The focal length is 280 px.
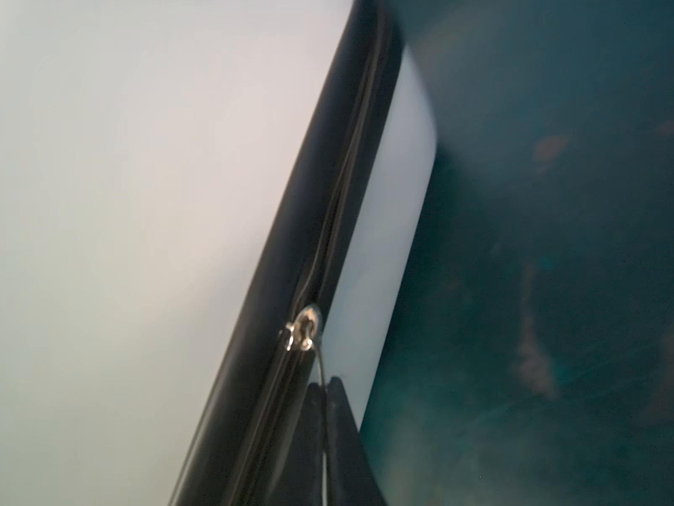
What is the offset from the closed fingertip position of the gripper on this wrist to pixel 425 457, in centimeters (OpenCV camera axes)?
(5.4, 5.5, 6.2)

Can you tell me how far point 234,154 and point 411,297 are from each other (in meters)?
0.14

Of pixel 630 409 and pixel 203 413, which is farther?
pixel 630 409

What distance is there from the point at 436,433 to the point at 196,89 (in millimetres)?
180

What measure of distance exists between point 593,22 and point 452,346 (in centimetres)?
18.4

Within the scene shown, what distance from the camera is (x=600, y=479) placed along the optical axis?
12.2cm

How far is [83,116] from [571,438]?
0.662 feet

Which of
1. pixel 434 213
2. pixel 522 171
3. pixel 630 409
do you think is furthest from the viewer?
pixel 434 213

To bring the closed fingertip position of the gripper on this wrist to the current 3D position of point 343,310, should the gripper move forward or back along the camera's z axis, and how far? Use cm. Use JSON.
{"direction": "forward", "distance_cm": 2.3}

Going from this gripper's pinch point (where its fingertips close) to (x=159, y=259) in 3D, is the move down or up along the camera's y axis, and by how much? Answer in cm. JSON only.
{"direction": "up", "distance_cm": 4.5}

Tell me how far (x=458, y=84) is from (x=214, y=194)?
0.650ft

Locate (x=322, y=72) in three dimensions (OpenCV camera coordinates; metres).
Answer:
(-0.005, -0.053, 0.087)

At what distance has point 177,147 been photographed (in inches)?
2.85

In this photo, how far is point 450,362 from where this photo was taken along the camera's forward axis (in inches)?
6.38

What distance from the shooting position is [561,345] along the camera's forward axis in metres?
0.14

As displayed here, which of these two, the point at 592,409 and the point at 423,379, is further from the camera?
the point at 423,379

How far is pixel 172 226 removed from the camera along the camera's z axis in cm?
7.4

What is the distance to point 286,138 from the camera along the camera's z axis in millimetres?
83

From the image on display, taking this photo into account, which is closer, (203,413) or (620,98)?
(203,413)

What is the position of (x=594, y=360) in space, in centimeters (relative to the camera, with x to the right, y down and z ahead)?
(10.8, 4.2, 13.0)

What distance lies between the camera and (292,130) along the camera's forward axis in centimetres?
8.4

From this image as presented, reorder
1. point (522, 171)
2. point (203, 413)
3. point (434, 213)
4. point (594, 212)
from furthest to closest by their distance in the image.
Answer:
point (434, 213) → point (522, 171) → point (594, 212) → point (203, 413)

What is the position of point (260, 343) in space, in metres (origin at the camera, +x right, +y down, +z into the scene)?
(-0.023, 0.025, 0.083)

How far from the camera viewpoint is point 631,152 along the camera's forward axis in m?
0.14

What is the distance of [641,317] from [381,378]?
0.12 meters

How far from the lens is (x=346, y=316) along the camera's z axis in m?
0.12

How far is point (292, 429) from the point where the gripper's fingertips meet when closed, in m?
0.01
